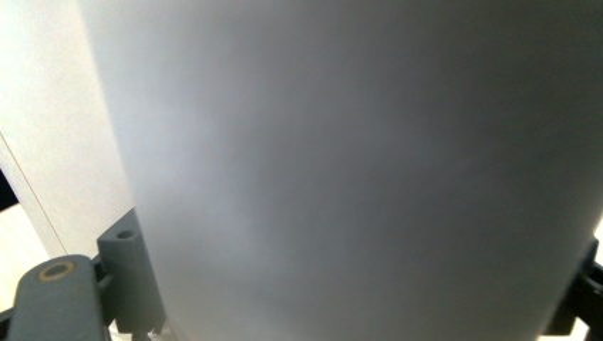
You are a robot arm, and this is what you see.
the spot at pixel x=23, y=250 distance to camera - 32.9cm
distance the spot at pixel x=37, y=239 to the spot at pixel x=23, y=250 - 1.7cm
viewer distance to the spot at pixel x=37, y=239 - 34.3cm
